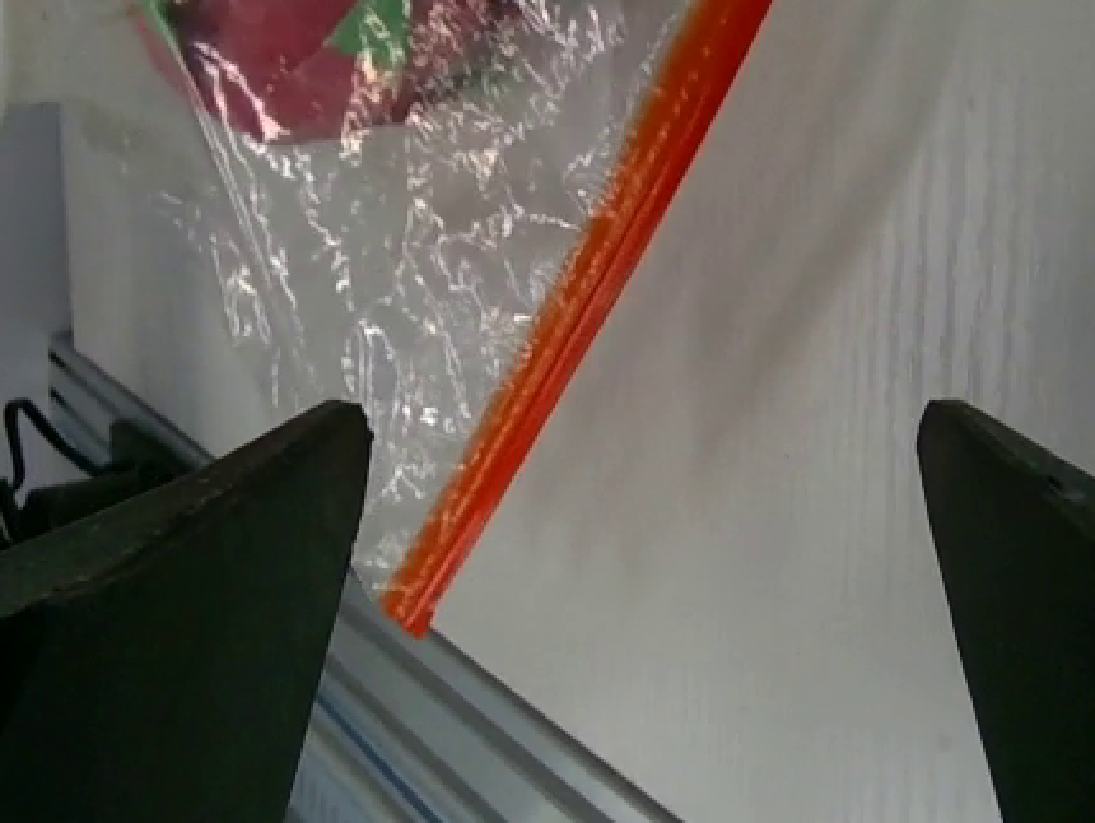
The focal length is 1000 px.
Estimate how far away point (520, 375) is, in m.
0.205
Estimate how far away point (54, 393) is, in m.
0.758
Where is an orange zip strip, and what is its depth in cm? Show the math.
Pixel: (668, 149)
Edge pixels: (633, 126), (694, 157)
Span in pixels = √((694 − 633)² + (157 − 126)²) = 68 px
Actual span ≈ 1.2 cm
Depth = focal length × actual span / span in pixels = 1000 × 1.2 / 68 = 17.6 cm
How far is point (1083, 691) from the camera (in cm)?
9.4
